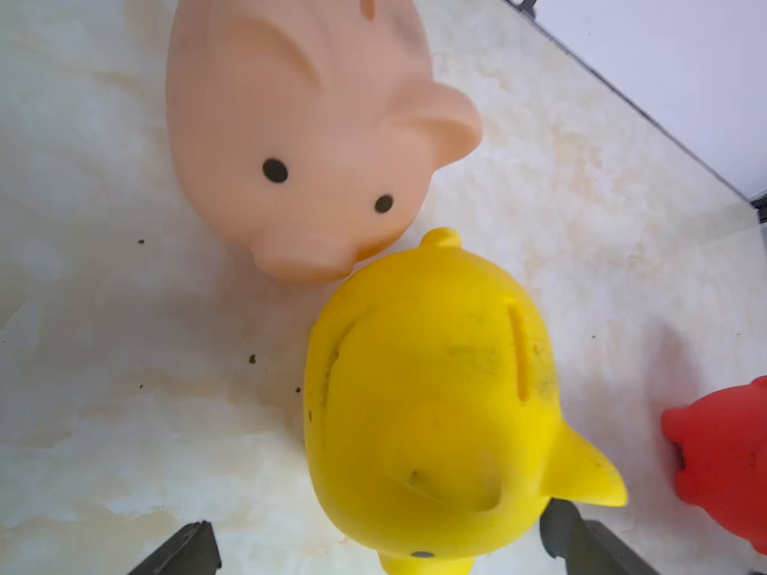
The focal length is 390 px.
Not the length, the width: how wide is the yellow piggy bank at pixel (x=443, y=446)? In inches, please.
3.4 in
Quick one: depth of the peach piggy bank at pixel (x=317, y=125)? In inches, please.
4.4 in
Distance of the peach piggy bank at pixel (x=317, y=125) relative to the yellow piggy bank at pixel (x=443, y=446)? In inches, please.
3.6 in
